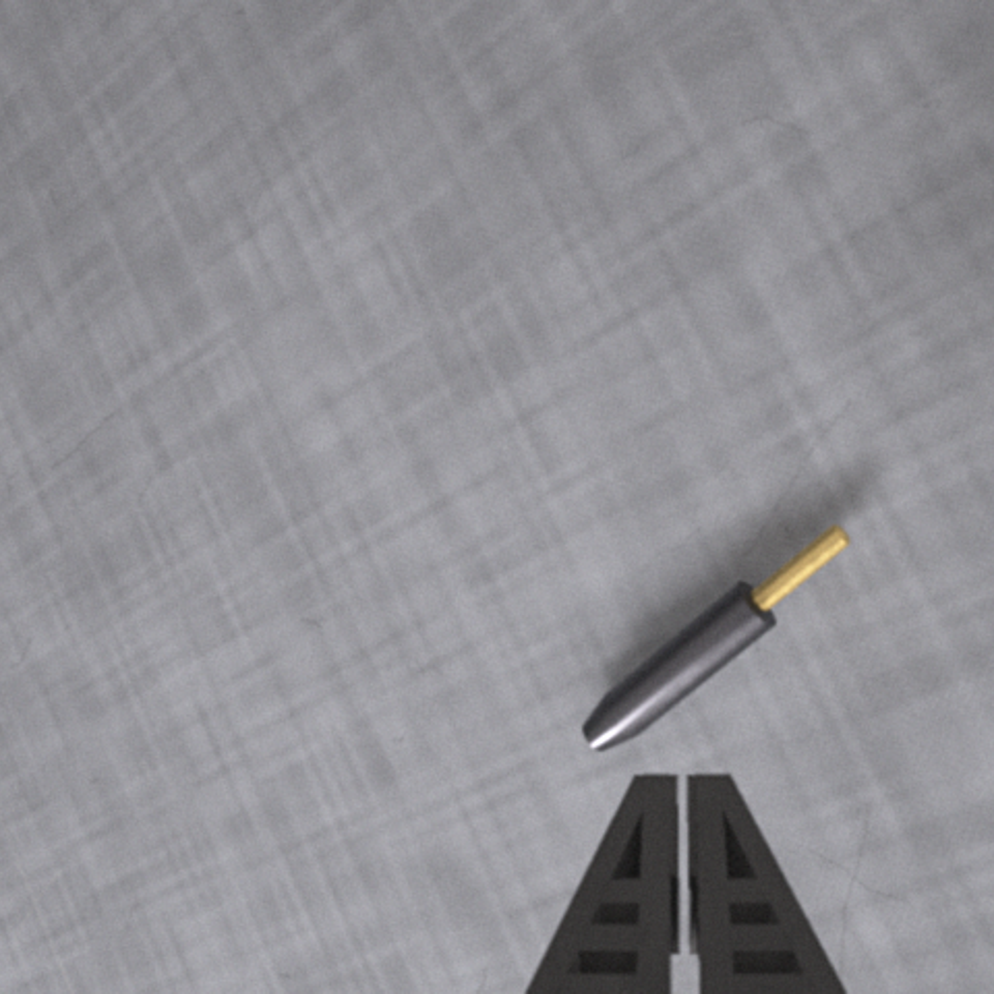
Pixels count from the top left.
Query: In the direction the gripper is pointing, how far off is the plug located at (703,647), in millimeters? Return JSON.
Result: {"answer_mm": 39}
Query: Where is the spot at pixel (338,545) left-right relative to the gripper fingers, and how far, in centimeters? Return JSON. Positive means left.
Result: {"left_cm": 6.5}
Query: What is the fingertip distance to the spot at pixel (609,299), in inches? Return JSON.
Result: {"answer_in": 3.4}
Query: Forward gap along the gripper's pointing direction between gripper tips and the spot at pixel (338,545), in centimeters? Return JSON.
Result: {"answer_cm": 7.4}
